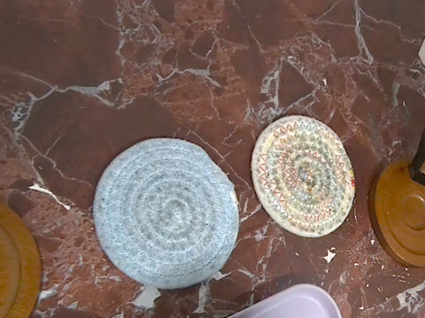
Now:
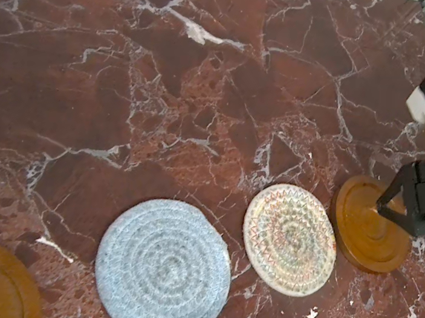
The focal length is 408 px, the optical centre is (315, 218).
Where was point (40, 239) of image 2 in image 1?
[33, 186]
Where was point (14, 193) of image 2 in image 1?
[0, 138]
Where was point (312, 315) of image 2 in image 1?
[330, 256]
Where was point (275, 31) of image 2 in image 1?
out of view
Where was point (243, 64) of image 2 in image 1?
out of view
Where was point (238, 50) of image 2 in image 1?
out of view
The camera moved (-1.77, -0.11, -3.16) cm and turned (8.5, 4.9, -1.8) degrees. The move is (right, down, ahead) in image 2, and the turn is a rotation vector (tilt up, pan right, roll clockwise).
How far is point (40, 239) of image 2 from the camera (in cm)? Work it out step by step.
In image 1: (33, 186)
Lens distortion: small
With the camera's turn undone = (33, 186) rotated by (-8.5, -4.9, 1.8) degrees = (-21, 237)
Parallax in x = -21 - 40 = -61 px
Pixels from centre = -21 - 315 = -336 px
Depth = (focal length * move right - pixels from centre * move ahead) / parallax = (408 * (-1.77) - (-336) * (-3.16)) / (-61) = (-722.16 - 1061.76) / (-61) = -1783.92 / (-61) = 29.2 cm
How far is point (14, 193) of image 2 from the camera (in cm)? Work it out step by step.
In image 1: (0, 138)
Lens distortion: small, but non-square pixels can throw off triangulation
Depth: about 28.9 cm
